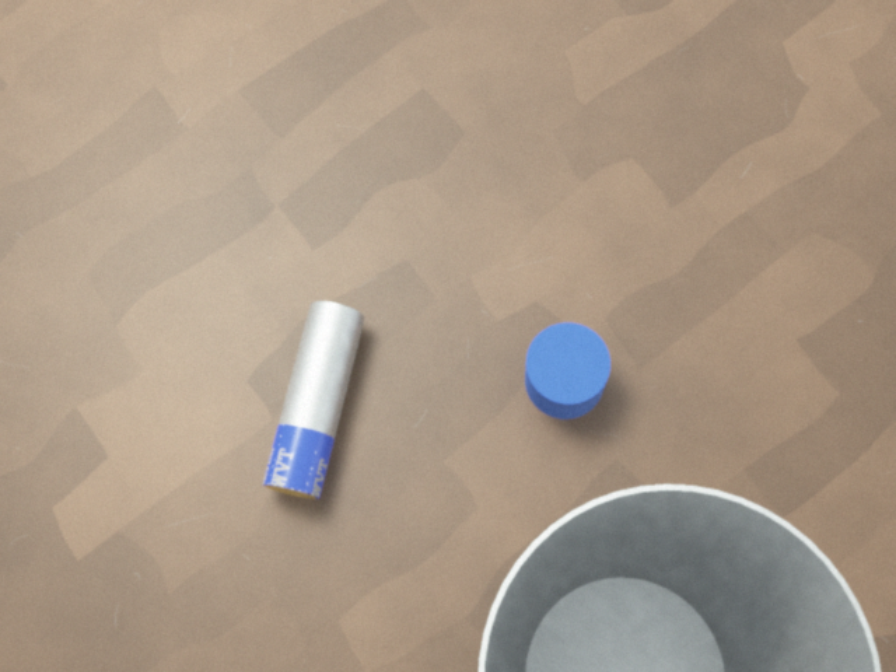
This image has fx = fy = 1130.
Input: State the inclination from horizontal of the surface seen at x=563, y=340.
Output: 0°
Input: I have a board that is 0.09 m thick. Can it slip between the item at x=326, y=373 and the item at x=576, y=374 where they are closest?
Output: No
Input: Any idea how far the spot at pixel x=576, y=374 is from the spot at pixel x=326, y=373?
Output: 0.09 m
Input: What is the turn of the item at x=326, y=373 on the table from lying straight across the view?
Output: 77°
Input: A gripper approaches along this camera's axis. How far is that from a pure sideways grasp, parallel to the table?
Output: 73°
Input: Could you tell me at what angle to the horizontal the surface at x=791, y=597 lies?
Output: 87°
